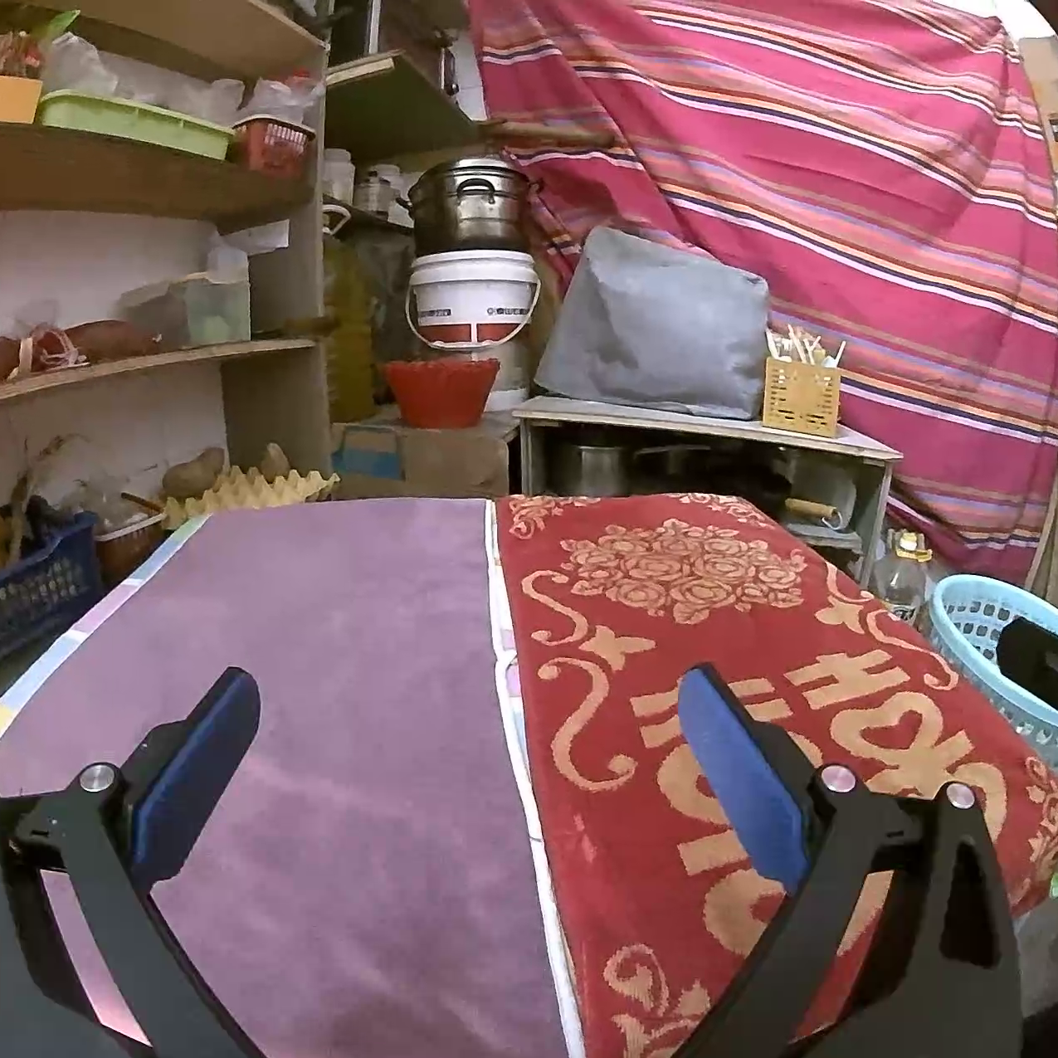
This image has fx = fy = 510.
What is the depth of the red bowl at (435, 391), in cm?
96.1
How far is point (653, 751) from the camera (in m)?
0.23
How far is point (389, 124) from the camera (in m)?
0.95
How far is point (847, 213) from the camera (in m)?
0.82
